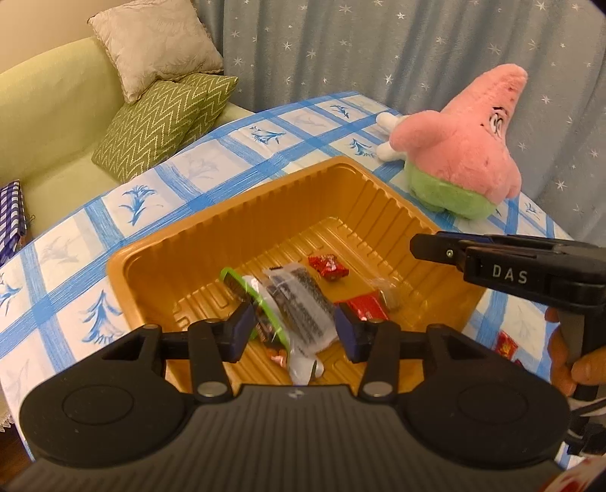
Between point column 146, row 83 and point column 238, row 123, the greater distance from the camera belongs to point column 146, row 83.
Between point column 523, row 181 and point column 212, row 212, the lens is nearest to point column 212, row 212.
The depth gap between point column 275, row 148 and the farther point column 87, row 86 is 27.2 cm.
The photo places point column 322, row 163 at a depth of 29.5 cm.
